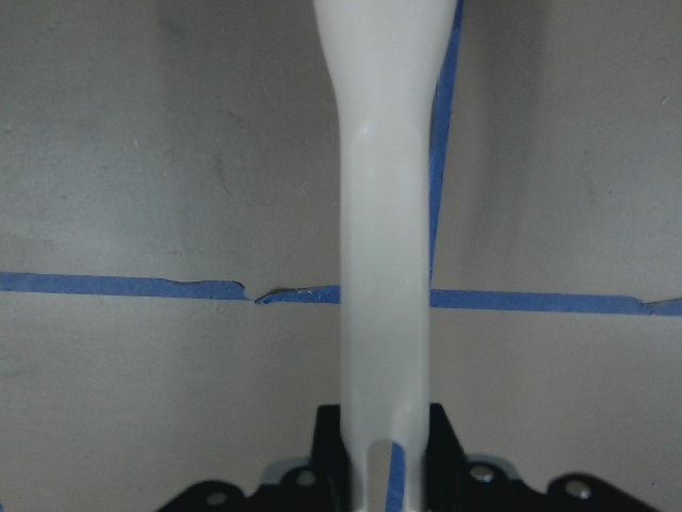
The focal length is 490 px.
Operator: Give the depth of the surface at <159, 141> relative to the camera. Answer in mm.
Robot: 210
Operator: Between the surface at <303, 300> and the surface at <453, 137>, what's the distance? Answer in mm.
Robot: 103
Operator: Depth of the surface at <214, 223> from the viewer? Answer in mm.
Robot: 224
